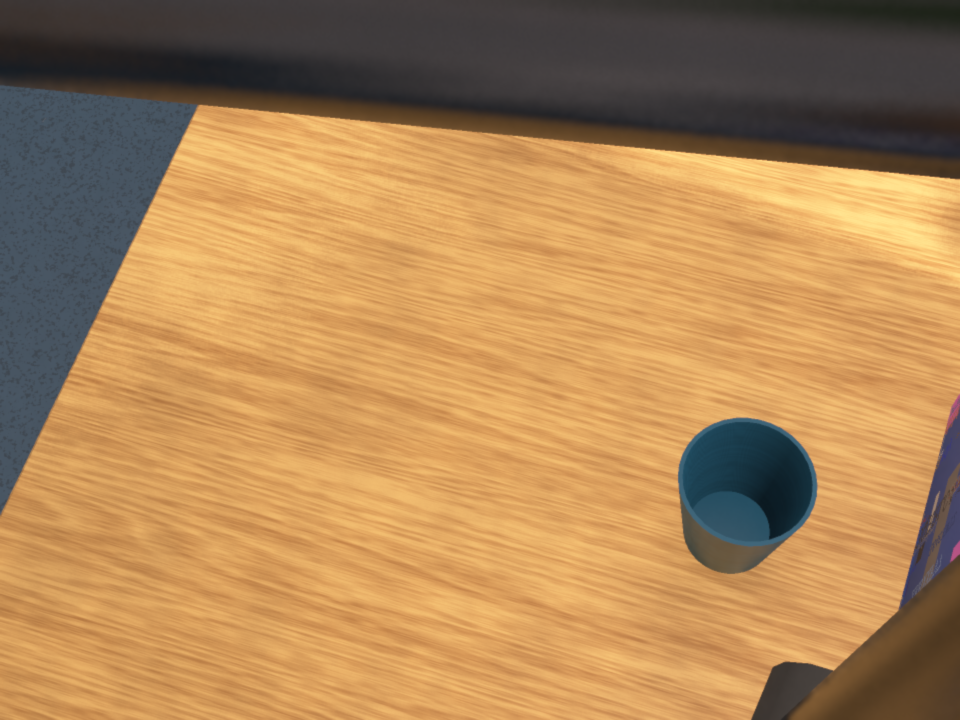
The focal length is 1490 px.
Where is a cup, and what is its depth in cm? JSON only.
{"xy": [743, 492], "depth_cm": 102.4}
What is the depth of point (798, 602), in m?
0.99
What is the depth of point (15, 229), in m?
1.94
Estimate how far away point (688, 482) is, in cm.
98.0
